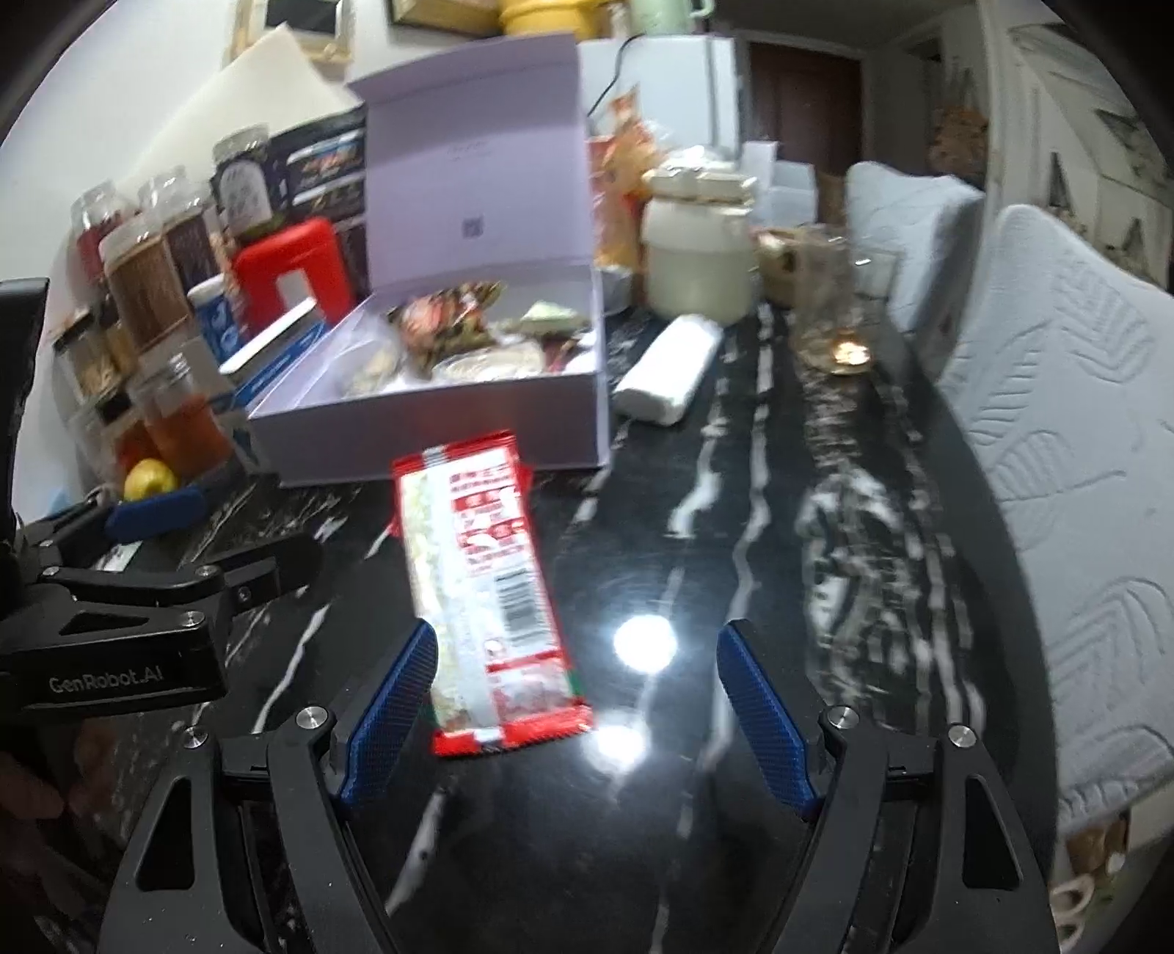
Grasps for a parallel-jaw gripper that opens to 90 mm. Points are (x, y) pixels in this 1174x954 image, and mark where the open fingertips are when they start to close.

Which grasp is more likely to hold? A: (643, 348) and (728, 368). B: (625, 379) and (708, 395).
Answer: A

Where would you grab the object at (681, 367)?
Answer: [[646, 346], [727, 368]]

